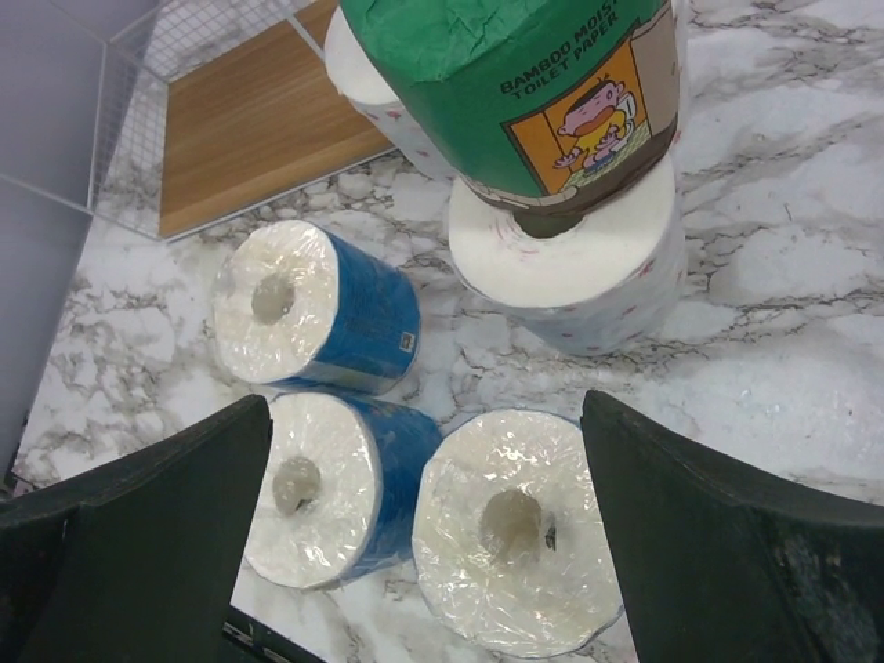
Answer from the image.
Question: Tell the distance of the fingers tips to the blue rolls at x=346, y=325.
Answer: about 19.2 centimetres

